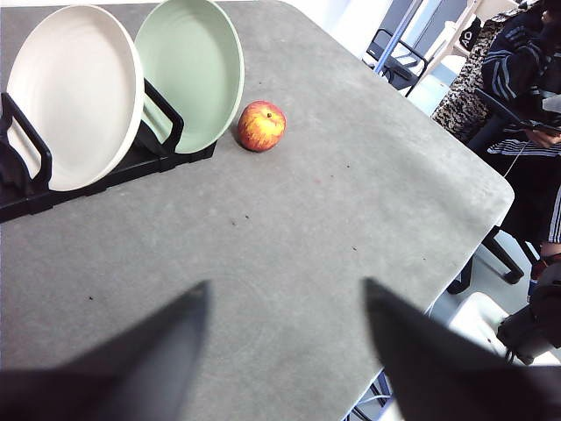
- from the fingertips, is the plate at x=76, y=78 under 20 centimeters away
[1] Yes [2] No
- 2
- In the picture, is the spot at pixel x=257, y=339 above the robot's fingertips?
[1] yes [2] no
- 2
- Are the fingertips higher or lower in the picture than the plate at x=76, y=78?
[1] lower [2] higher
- 1
